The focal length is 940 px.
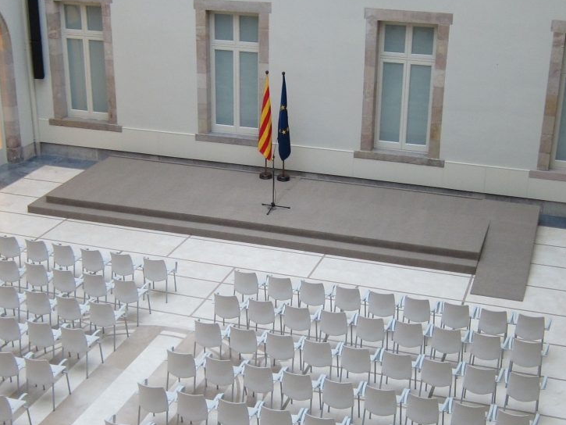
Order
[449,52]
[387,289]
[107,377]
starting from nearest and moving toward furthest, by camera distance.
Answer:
1. [107,377]
2. [387,289]
3. [449,52]

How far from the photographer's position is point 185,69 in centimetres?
1826

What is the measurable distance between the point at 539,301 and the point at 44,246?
23.6 feet

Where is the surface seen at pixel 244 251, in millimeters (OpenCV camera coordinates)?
(-612, 634, 15066)

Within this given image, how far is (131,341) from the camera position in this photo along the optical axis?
12141 millimetres

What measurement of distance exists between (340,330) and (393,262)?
3.15 metres

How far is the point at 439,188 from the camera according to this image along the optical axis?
1724 cm

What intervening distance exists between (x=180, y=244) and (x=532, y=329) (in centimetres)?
612

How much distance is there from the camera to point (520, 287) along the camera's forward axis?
1377 cm

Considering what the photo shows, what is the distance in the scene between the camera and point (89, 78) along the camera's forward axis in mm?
19256

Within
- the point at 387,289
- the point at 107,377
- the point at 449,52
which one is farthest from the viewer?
the point at 449,52

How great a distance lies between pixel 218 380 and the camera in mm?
10573

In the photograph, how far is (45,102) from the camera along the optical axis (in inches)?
765

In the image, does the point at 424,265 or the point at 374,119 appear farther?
the point at 374,119

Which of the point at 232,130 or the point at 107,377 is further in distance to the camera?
the point at 232,130

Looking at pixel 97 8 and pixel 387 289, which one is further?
pixel 97 8

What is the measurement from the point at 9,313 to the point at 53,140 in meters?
7.60

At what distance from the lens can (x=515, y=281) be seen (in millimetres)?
13935

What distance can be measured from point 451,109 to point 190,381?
26.1 feet

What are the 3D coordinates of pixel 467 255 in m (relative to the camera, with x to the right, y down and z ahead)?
(2.82, 0.66, 14.51)

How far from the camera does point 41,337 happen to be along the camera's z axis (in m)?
11.3

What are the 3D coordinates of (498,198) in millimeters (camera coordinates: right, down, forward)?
(3833, -233, 16955)

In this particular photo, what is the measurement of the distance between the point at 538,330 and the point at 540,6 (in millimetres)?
6665
